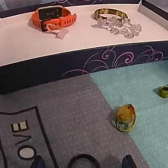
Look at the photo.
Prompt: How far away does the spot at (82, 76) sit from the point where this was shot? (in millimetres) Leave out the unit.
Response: 196

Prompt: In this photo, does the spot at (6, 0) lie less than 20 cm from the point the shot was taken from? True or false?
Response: False

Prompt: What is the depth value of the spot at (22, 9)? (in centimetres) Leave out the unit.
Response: 29.5

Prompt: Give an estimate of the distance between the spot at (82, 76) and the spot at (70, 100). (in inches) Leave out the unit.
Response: 1.5

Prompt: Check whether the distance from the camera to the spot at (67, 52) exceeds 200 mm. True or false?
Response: False

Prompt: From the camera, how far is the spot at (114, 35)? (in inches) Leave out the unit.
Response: 10.7

